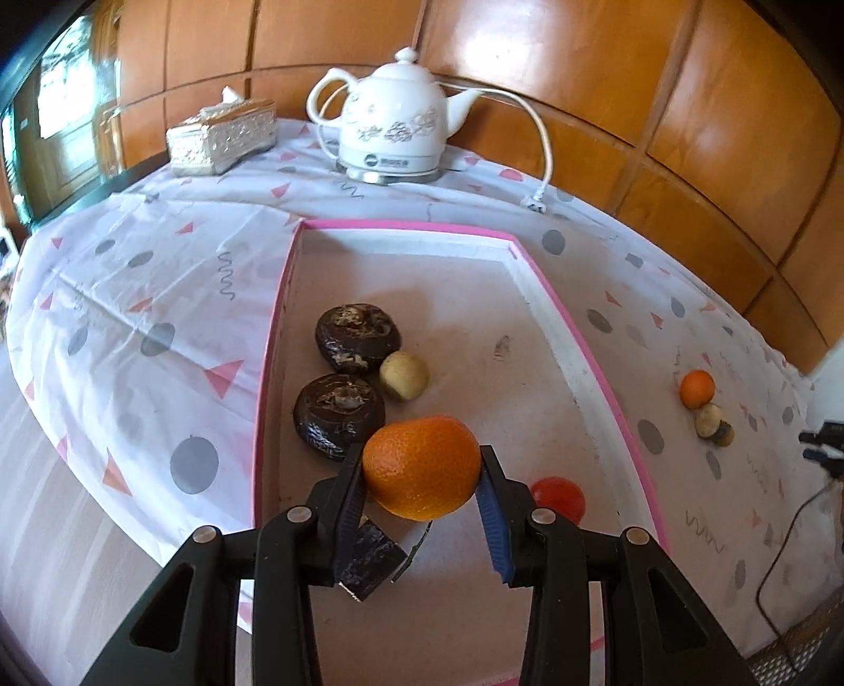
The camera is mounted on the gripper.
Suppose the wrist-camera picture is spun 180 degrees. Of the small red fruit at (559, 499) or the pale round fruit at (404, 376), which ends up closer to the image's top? the small red fruit
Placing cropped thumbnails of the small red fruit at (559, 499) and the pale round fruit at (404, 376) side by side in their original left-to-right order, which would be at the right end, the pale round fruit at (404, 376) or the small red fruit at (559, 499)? the small red fruit
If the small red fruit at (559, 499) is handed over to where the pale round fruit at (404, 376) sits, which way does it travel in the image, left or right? left
